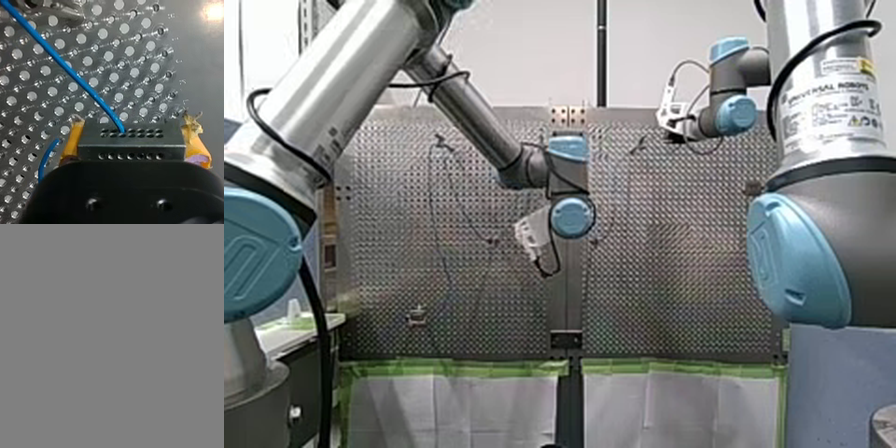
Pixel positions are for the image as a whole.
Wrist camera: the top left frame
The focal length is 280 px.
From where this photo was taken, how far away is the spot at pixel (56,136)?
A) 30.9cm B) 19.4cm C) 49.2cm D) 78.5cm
A
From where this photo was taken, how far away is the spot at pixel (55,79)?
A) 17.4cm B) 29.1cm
B
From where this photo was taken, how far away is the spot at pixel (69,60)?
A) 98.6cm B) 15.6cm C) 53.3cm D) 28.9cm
D
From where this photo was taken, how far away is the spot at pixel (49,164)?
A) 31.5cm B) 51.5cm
A
